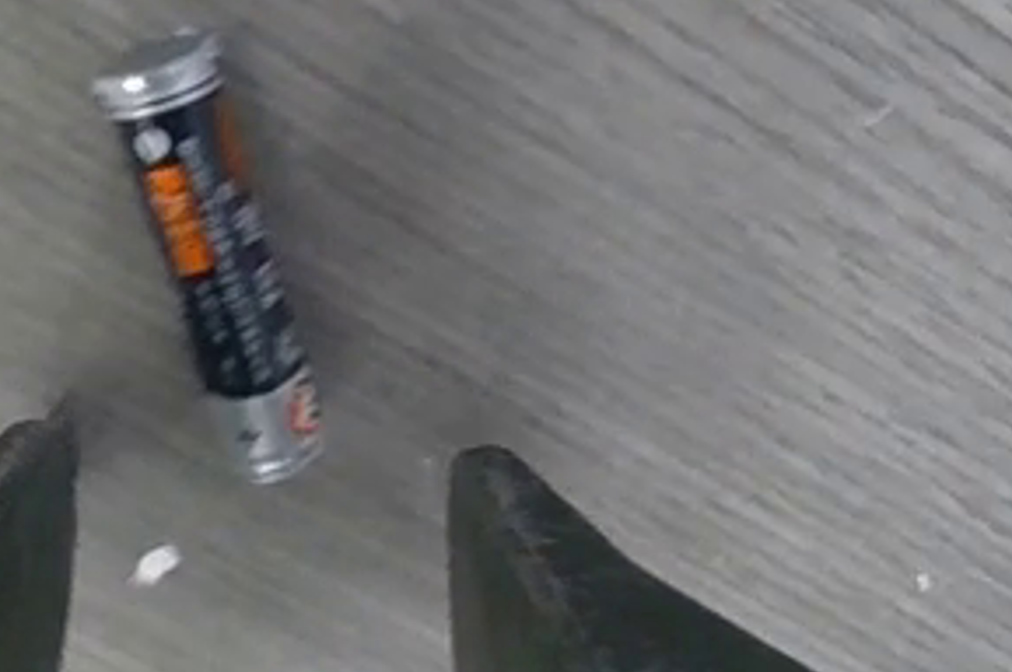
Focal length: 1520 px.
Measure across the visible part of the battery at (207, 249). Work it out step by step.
Actual size ≈ 4.5 cm
Edges: (151, 44), (270, 480)
Size in the image = √((270 − 151)² + (480 − 44)²) = 452 px
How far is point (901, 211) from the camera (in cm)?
14.7
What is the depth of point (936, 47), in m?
0.140
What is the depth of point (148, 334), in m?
0.150
